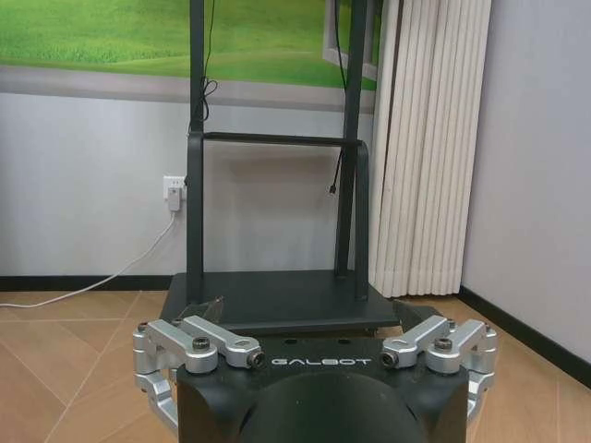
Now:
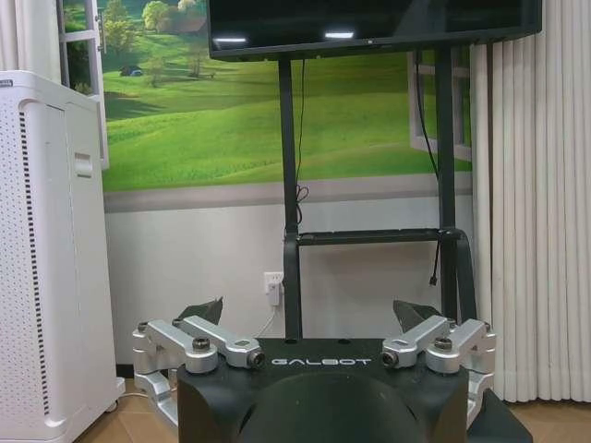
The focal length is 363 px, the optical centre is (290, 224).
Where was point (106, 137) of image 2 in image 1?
out of view
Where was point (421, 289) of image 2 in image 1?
[321, 198]
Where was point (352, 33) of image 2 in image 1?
out of view
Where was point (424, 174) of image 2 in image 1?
[333, 88]
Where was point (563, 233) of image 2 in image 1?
[443, 152]
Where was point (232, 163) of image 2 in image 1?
[129, 49]
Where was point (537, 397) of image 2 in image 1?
[407, 293]
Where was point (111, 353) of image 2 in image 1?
out of view
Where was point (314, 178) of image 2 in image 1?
[223, 78]
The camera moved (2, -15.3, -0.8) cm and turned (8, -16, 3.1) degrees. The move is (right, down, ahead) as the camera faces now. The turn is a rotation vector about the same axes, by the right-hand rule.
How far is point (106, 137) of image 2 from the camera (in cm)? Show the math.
In image 1: out of view, so can't triangulate
Depth ≈ 143.5 cm
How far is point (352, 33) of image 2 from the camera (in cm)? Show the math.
In image 1: out of view, so can't triangulate
Depth ≈ 106.3 cm
